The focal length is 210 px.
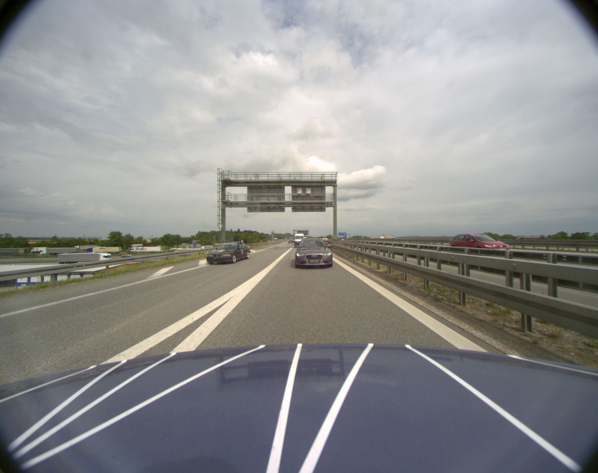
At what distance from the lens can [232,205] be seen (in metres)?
28.7

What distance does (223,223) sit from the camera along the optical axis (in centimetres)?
2814

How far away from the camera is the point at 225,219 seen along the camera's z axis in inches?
1133

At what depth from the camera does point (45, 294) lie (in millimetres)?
7295

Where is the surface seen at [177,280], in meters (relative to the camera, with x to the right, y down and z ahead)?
(-5.24, 1.76, 9.01)

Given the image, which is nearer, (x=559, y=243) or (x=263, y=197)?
(x=559, y=243)

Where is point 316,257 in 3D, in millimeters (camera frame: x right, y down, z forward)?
(906, 1020, 11612)

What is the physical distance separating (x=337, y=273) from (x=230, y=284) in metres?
4.44

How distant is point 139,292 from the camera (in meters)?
7.01

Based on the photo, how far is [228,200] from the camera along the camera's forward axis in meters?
27.4

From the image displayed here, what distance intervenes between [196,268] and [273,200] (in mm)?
18443

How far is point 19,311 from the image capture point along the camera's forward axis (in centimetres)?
548

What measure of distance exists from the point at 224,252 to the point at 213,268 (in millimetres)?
1498

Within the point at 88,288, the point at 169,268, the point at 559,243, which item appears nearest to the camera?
the point at 88,288

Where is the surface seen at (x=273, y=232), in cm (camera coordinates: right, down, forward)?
(-823, -188, 6518)

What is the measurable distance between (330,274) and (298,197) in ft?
65.9

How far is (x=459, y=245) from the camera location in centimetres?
1757

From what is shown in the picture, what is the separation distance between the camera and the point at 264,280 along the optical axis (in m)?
8.23

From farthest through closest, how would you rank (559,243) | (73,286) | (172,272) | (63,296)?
(559,243) → (172,272) → (73,286) → (63,296)

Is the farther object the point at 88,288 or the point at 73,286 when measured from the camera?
the point at 73,286

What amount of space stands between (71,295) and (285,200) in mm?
24353

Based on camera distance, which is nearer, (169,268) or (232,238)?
(169,268)

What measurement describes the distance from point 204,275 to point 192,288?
2777 mm
